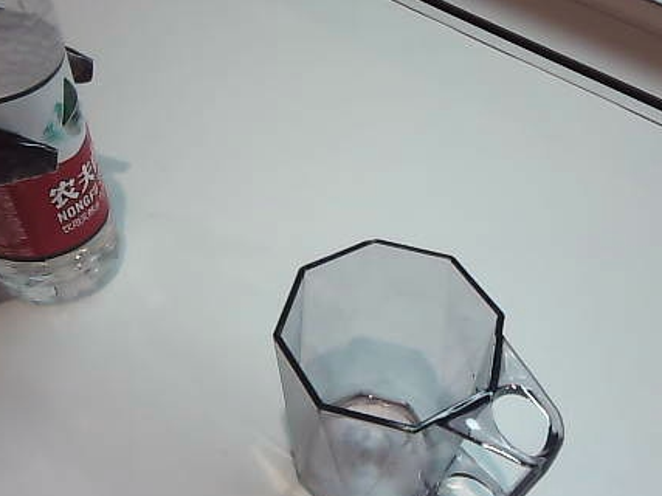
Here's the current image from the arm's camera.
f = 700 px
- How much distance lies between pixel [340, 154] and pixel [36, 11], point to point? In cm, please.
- About 21.6 cm.
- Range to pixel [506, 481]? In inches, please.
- About 12.0 in.
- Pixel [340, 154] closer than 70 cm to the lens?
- Yes.
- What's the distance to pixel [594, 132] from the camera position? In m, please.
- 0.478 m or so.
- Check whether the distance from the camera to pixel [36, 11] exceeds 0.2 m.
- Yes.
